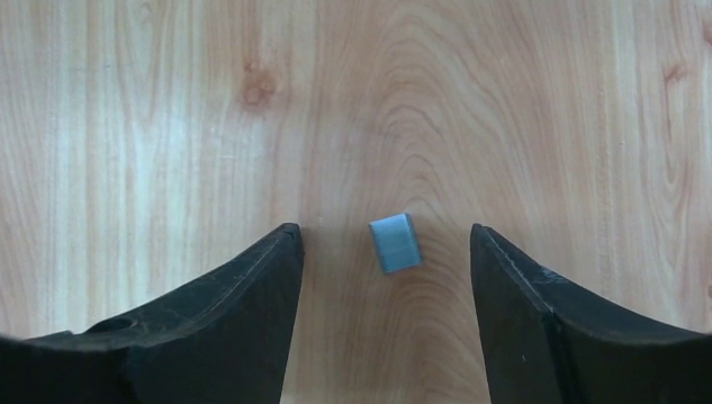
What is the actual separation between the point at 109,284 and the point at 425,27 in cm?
12.9

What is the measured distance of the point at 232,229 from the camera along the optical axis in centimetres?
15.5

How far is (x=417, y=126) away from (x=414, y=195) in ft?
0.073

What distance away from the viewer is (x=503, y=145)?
156 mm

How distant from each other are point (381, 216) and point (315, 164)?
0.088 ft

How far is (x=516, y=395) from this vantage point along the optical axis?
0.096 metres

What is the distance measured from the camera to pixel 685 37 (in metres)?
0.157

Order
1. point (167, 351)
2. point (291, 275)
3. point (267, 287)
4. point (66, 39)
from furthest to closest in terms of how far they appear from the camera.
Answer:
1. point (66, 39)
2. point (291, 275)
3. point (267, 287)
4. point (167, 351)

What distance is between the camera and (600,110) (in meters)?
0.156

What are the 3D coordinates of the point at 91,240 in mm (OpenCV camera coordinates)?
(-81, 12, 154)

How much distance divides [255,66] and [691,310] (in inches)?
6.55

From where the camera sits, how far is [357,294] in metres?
0.156

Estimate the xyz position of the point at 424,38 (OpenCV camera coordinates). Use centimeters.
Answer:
(2.3, -5.4, 15.5)

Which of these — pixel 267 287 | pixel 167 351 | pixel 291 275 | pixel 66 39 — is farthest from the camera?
pixel 66 39

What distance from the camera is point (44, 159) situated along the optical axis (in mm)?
154

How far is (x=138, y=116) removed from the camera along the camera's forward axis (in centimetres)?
15.4

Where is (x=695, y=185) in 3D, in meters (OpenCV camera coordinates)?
(0.117, -0.006, 0.157)

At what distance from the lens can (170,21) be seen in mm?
154

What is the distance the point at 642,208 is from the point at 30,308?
0.198 m

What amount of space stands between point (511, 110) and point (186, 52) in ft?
0.350

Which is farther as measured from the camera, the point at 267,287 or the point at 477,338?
the point at 477,338

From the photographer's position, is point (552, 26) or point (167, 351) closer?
point (167, 351)

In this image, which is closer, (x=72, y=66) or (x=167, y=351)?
(x=167, y=351)
